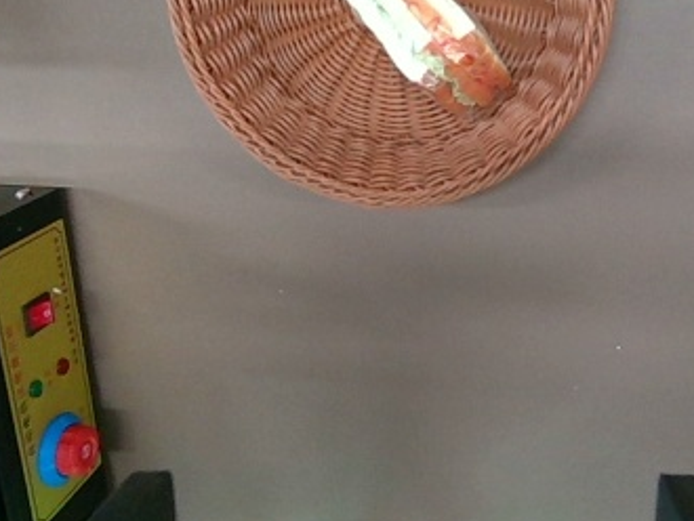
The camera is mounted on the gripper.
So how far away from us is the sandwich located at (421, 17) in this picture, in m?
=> Approx. 0.466 meters
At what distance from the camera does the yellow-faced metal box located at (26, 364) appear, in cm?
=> Approx. 66.0 centimeters
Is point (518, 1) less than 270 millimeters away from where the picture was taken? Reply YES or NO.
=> NO
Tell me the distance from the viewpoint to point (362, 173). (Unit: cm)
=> Approx. 58.2 centimeters
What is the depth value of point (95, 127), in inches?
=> Approx. 26.5 inches
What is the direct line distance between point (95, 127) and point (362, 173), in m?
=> Approx. 0.229 meters
